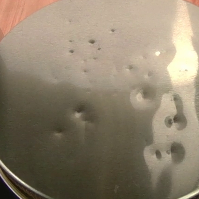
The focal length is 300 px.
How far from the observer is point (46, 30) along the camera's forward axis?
0.326 feet

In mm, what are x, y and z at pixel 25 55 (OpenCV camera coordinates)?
(-22, -14, 94)

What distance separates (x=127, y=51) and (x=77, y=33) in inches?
0.71

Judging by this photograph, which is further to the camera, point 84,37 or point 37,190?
point 84,37

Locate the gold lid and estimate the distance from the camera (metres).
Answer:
(120,112), 0.080 metres

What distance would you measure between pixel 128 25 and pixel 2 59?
41mm

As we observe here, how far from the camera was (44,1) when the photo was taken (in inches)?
8.73

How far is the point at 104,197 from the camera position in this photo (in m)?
0.07

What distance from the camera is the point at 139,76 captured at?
85 millimetres

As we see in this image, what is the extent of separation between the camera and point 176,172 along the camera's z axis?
7.0 cm

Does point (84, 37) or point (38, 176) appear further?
point (84, 37)

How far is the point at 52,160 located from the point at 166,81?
3.7cm

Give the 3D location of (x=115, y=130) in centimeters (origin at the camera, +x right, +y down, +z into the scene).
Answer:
(0.4, 0.8, 7.7)

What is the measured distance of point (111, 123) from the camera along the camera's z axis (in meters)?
0.08

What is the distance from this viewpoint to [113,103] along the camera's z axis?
0.267ft

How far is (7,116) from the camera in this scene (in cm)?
8.3
